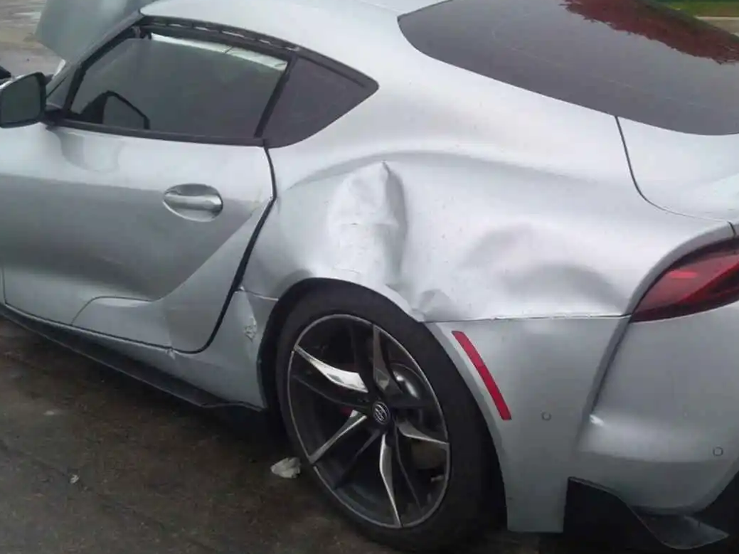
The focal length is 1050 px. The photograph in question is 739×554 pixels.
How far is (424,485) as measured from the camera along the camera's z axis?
286 cm

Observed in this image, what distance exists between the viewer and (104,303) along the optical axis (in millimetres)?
3587

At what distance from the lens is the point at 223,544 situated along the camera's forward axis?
3022 mm

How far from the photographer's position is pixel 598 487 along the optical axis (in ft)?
7.99

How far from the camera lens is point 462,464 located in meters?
2.60

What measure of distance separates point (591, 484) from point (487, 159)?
2.70 ft

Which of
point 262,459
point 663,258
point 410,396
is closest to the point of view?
point 663,258

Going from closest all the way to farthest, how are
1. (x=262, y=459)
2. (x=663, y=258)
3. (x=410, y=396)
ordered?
(x=663, y=258) < (x=410, y=396) < (x=262, y=459)

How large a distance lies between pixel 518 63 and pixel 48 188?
5.74 ft

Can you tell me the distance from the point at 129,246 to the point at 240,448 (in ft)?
2.54

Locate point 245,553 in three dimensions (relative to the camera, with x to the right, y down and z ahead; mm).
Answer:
(-347, 774, 2973)

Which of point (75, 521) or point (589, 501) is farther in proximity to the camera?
point (75, 521)

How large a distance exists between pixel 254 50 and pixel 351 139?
57 centimetres

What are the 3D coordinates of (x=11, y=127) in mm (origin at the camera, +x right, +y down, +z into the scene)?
(-1281, -537, 3826)

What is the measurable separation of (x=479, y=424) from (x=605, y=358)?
1.32 ft

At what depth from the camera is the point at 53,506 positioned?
326 cm

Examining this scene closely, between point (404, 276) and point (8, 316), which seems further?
point (8, 316)

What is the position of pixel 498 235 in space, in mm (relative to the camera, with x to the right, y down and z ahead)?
(304, -97, 2463)

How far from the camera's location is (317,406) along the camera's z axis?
3021 mm

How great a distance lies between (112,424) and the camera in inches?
148

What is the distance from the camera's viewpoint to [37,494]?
10.9ft

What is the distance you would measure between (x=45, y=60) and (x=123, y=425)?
33.6ft
